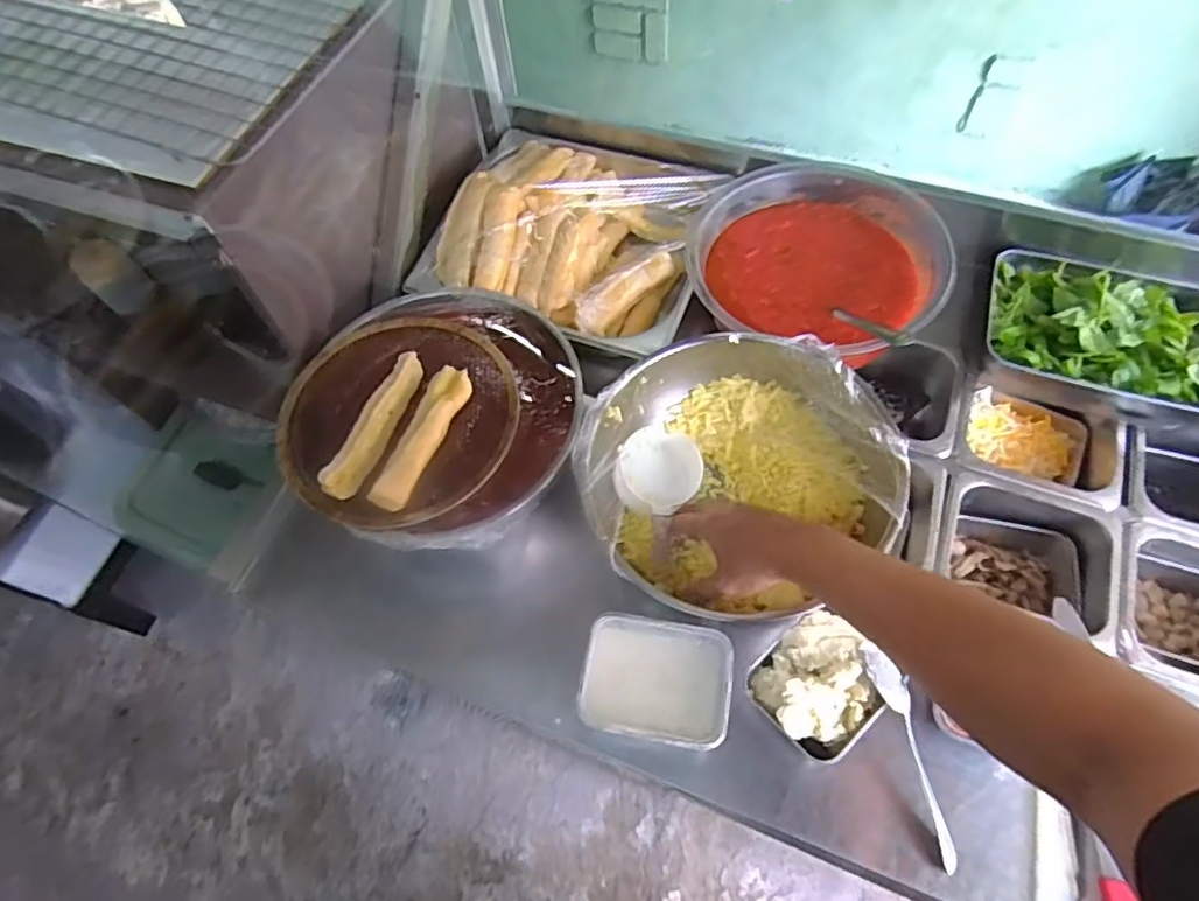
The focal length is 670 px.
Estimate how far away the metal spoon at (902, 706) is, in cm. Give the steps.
Edges: (865, 641), (955, 871)
True size across the view ~ 21.8 cm
Size in pixels = sqrt((955 - 865)**2 + (871 - 641)**2) = 247 px
Distance from the camera = focal length * true size / size in pixels = 670 * 21.8 / 247 = 59.1 cm
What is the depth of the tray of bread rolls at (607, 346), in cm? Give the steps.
Edges: (444, 217), (693, 293)
True size across the view ~ 34.8 cm
Size in pixels = sqrt((693 - 444)**2 + (293 - 217)**2) = 260 px
Distance from the camera = focal length * true size / size in pixels = 670 * 34.8 / 260 = 89.7 cm
